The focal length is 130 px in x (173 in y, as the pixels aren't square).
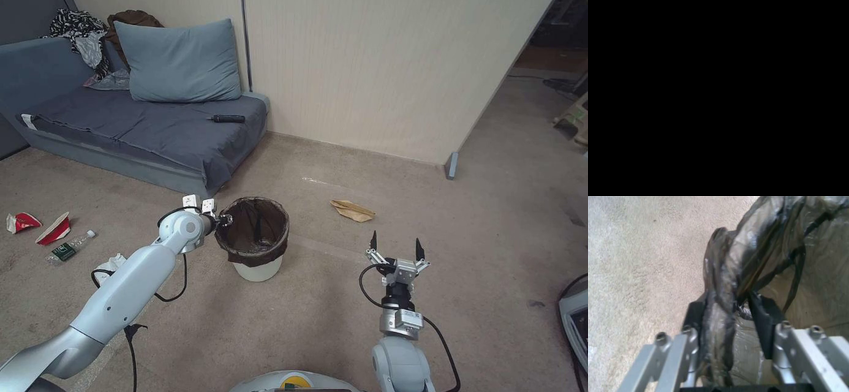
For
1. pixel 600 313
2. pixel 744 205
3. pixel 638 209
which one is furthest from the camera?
pixel 744 205

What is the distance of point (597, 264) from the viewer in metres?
0.32

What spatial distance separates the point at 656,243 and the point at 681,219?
93 millimetres

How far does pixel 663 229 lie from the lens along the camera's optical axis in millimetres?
381

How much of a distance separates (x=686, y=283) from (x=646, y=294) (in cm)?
10.2

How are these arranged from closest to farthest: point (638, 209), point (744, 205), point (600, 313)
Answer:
point (600, 313), point (638, 209), point (744, 205)

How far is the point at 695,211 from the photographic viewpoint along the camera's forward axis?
0.42 m

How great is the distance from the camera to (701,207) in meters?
0.43

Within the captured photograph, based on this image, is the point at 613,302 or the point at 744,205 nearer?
the point at 613,302

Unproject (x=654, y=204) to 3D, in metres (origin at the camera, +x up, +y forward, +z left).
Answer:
(0.201, 0.389, 0.187)

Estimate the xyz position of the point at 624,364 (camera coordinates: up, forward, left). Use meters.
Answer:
(-0.117, 0.295, 0.209)

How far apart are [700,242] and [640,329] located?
0.24 m

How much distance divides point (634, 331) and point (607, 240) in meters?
0.19

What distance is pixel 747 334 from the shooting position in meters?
0.32

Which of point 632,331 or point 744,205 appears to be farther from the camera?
point 744,205

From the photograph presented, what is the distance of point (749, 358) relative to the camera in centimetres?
30.6

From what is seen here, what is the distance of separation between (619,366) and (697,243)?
0.988ft

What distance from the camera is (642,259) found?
1.151 ft

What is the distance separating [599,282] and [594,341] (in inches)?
4.04

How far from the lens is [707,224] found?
0.42 m

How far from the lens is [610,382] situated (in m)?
0.28

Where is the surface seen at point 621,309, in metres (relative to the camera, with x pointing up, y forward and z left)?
(-0.027, 0.316, 0.231)

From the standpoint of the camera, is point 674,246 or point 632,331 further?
point 674,246
